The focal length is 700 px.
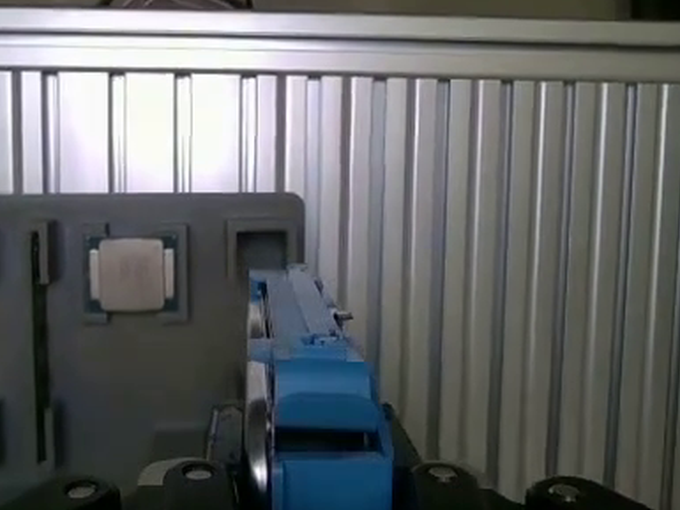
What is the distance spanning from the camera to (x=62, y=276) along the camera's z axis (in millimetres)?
396

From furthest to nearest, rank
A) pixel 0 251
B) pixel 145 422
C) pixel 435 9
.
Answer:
pixel 435 9 → pixel 145 422 → pixel 0 251

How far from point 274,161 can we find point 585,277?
21.2cm

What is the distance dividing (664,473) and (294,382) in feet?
1.450

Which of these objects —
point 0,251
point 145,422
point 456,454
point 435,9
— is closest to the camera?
point 0,251

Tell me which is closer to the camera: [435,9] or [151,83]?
[151,83]

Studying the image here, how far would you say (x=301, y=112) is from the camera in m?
0.420

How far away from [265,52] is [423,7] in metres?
0.860

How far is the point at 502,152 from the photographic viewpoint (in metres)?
0.449

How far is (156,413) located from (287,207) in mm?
149

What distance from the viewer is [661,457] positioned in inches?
19.28

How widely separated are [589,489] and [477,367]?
0.343 metres

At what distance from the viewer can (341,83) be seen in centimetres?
42.3

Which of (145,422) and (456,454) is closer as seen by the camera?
(145,422)

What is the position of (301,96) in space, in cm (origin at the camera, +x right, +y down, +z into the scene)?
(-2.4, -9.6, 41.9)

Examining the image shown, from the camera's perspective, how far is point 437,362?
0.459 m

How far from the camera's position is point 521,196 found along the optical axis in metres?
0.452

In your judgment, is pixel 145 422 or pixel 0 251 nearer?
pixel 0 251

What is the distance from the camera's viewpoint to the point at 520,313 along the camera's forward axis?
46.1cm

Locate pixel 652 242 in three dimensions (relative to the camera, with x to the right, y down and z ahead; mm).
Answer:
(199, -8, 474)

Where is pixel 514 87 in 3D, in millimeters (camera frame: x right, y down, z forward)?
(107, -104, 443)

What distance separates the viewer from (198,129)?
41.0cm

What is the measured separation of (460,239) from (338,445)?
329 millimetres
